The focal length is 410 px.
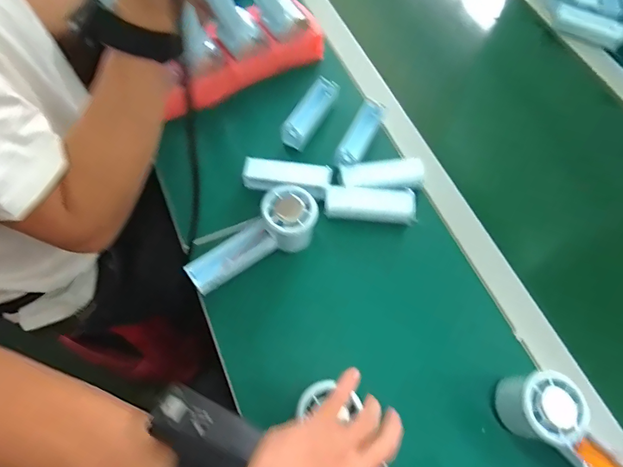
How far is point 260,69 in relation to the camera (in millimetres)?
577

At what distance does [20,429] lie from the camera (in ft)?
0.85

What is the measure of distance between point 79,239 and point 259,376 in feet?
0.90

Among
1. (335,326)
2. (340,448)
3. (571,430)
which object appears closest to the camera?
(340,448)

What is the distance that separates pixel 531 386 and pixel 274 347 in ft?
0.99

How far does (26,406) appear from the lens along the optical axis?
260 millimetres

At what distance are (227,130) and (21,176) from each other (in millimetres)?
316

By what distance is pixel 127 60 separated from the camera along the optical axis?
1.136 ft

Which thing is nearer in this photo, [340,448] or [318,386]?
[340,448]

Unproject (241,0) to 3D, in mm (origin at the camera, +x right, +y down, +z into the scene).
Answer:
(-95, -320, 570)

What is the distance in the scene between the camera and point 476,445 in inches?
18.29

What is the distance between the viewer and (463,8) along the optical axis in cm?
234.1

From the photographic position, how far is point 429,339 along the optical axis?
0.53 m

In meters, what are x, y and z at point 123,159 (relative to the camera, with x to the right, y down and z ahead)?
(-0.173, -0.068, 0.382)

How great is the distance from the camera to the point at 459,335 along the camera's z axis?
51.6 cm

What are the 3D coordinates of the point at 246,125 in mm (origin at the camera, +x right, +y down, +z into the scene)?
(-97, -163, 622)

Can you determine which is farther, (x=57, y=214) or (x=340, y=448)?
(x=57, y=214)

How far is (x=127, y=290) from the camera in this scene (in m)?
0.66

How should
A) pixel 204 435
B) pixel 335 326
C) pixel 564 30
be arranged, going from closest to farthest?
pixel 204 435, pixel 335 326, pixel 564 30

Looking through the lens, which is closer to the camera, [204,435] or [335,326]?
[204,435]

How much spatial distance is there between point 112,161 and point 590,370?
1401 millimetres

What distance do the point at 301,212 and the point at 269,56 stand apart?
0.27 m

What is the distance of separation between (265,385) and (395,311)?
194 mm
